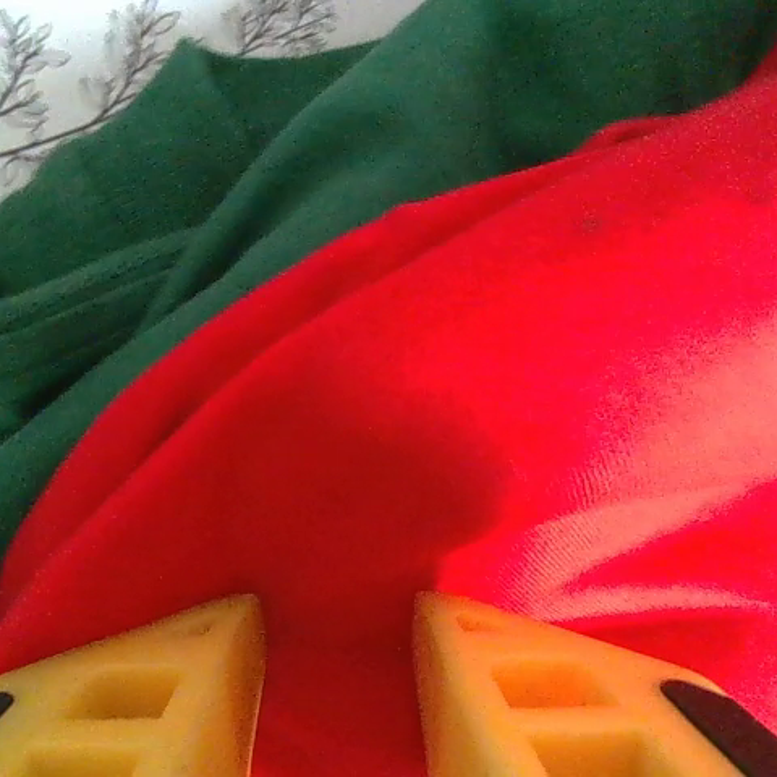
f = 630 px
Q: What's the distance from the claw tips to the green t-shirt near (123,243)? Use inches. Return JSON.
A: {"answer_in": 2.7}
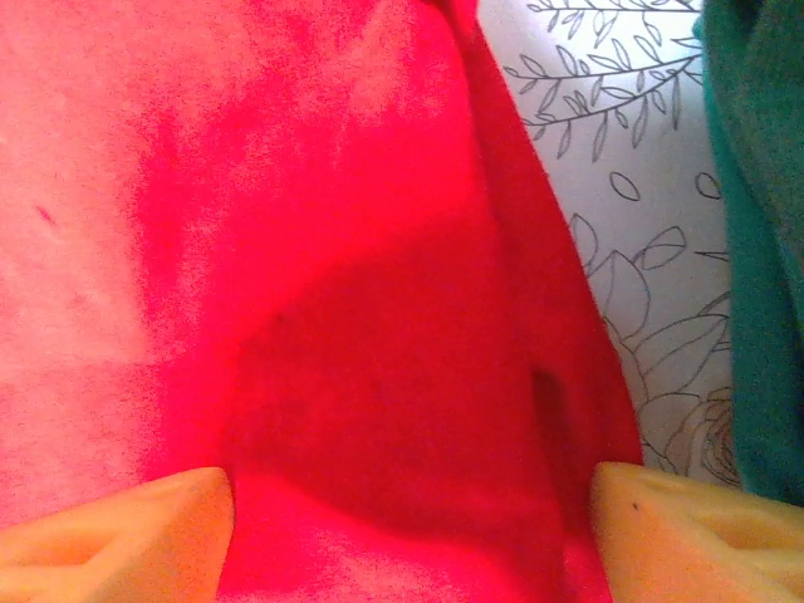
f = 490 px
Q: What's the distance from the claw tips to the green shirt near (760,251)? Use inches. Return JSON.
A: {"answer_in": 3.1}
